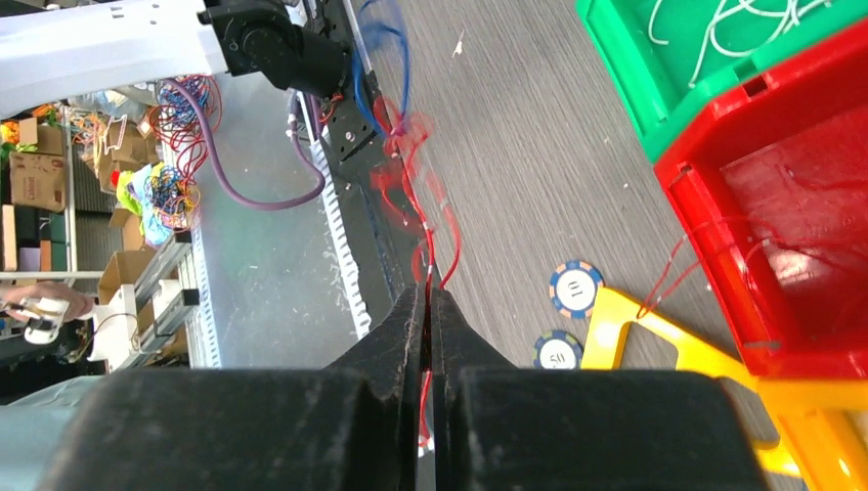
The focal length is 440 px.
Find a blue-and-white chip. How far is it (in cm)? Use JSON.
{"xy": [576, 278], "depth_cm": 30.8}
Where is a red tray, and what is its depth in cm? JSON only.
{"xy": [761, 171], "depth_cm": 23.9}
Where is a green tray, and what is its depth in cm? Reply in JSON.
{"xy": [649, 67], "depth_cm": 24.4}
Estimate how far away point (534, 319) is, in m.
0.331
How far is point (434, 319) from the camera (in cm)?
11.1
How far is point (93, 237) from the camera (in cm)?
324.9
